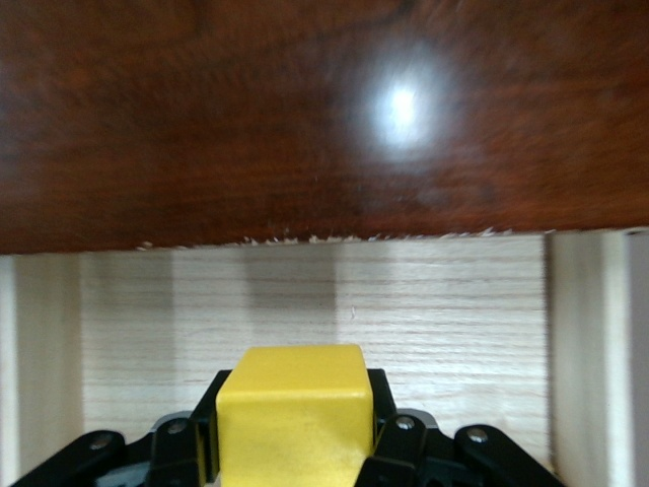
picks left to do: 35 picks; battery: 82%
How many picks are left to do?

35 picks

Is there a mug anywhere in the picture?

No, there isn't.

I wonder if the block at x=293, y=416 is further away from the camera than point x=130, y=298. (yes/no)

No.

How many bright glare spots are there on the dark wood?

There is one bright glare spot on the dark wood.

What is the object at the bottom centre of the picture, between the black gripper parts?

It is a yellow block.

